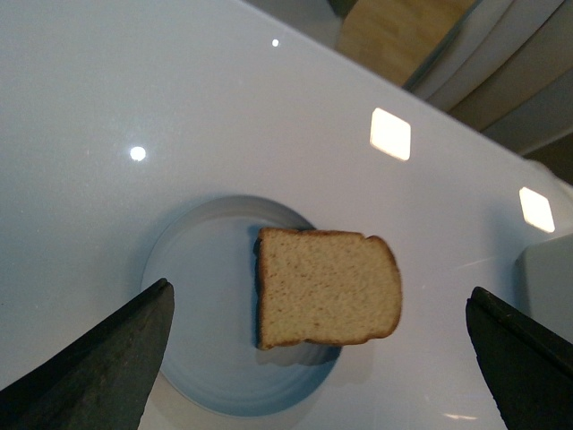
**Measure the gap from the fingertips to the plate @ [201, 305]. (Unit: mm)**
244mm

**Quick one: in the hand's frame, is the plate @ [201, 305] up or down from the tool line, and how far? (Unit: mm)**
159mm down

